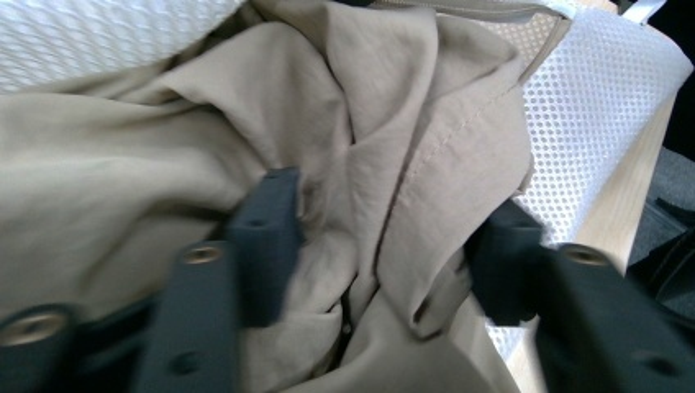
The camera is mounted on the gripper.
- I want to know how far the surface at column 223, row 97 is from the camera. Measure in centimetres. Return JSON.
- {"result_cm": 9.8}
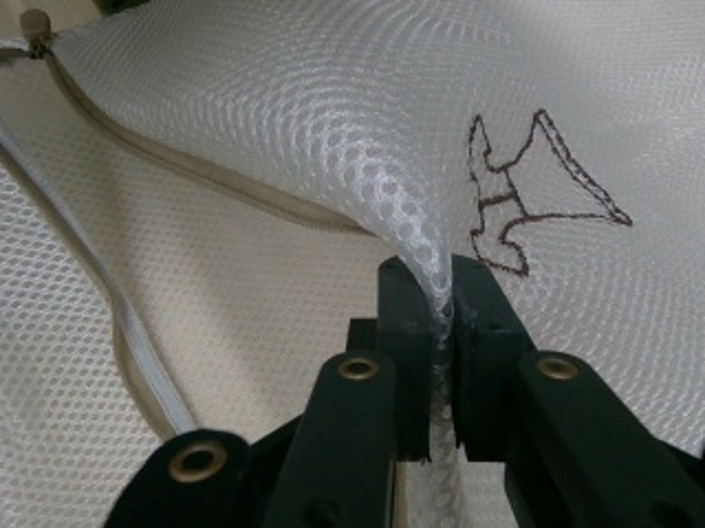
- I want to know how far the surface at column 241, row 443 is from the camera. Measure in centimetres. Return JSON.
- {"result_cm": 6.3}
